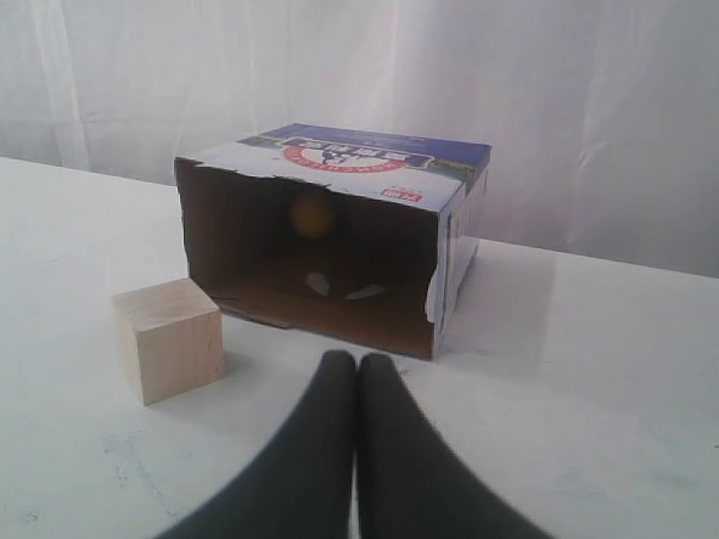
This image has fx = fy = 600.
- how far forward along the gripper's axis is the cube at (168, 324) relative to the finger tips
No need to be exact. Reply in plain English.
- Around 27 centimetres forward.
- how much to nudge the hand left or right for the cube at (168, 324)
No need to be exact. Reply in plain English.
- 13 centimetres left, more or less.
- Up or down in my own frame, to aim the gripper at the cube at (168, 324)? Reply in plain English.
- Shift down.
